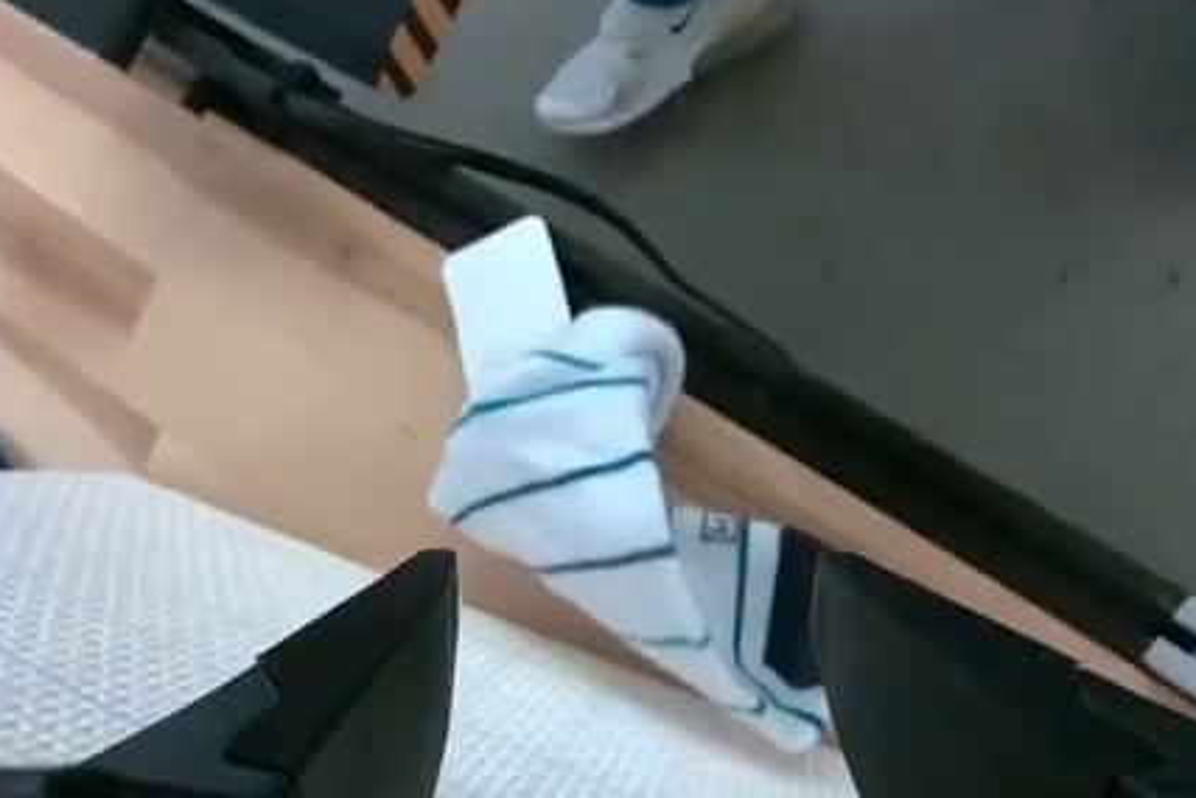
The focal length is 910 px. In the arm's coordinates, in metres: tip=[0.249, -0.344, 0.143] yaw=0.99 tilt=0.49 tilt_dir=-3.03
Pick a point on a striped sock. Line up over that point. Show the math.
Striped sock: pixel (567, 457)
Where the gripper would land: (737, 539)
Error right in the image: about -0.031 m
Error up in the image: about 0.017 m
Image right, in the arm's axes = (cos(yaw), sin(yaw)) = (cos(0.99), sin(0.99)) = (0.549, 0.836)
Image up, in the arm's axes = (-sin(yaw), cos(yaw)) = (-0.836, 0.549)
Move = error right * image right + error up * image up = -0.031 * (0.549, 0.836) + 0.017 * (-0.836, 0.549) = (-0.031, -0.017) m
New position = tip + move = (0.249, -0.344) + (-0.031, -0.017) = (0.218, -0.361) m
Length of the move = sqrt((-0.031)^2 + (-0.017)^2) = 0.035 m
Lined up before the move (within 0.02 m)? 0.035 >= 0.02, so no
